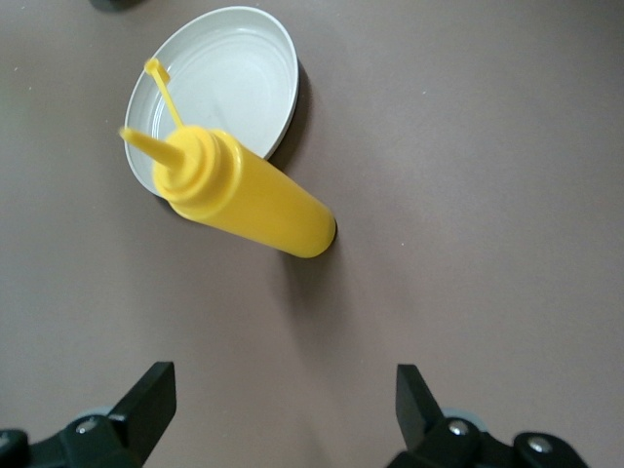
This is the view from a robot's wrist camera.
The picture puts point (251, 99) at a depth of 0.358m.
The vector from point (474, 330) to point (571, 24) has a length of 0.228m.
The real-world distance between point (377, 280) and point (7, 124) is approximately 0.570m.
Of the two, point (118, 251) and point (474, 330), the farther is point (118, 251).
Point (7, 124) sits 0.526m from the camera.
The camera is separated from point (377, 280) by 0.280m.
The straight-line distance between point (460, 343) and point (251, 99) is 0.277m.
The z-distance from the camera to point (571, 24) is 0.267m.
